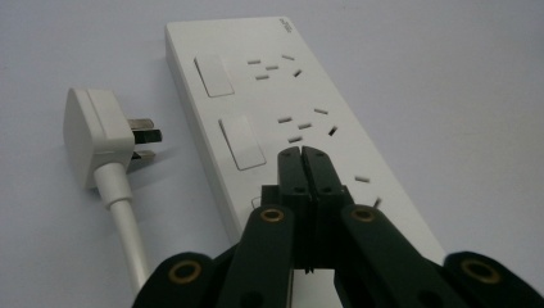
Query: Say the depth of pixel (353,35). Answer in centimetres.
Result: 24.8 centimetres
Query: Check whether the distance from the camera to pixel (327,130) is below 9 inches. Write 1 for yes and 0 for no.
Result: 1
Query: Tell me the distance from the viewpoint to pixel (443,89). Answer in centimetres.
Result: 23.6 centimetres
